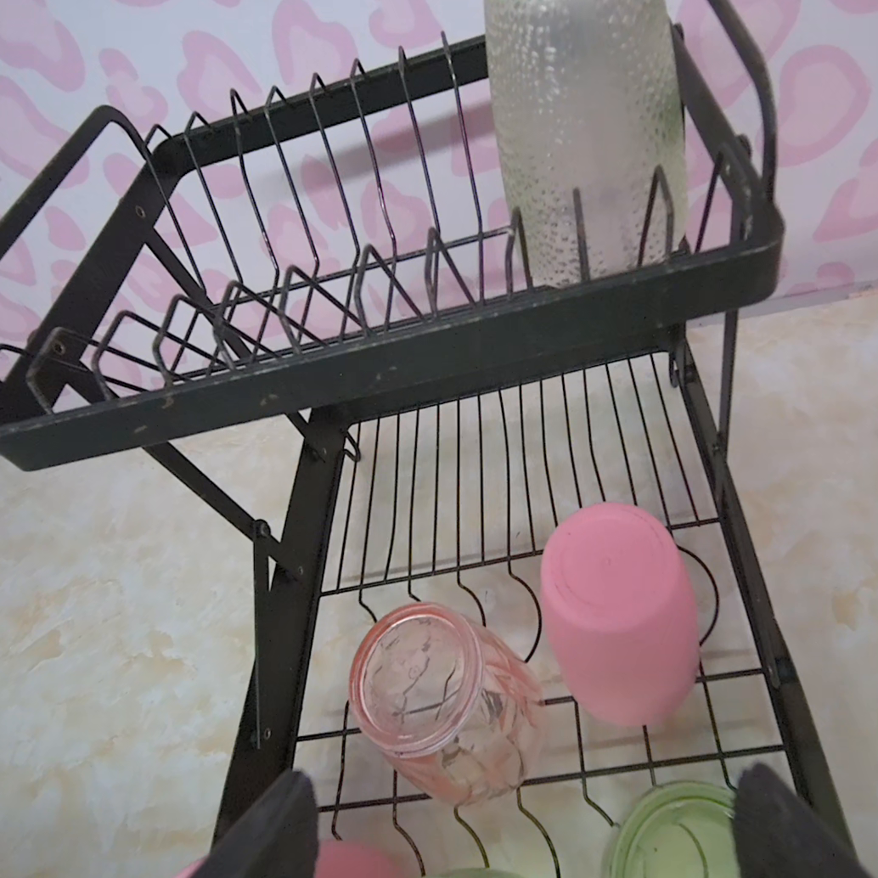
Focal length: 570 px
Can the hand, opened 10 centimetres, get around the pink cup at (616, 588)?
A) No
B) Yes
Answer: B
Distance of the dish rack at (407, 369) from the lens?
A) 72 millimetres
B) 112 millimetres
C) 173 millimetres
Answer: C
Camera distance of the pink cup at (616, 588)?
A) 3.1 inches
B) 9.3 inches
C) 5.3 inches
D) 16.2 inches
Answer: B
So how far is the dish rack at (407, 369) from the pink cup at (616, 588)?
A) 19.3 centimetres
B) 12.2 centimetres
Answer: B
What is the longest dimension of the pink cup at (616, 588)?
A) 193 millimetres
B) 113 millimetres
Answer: B
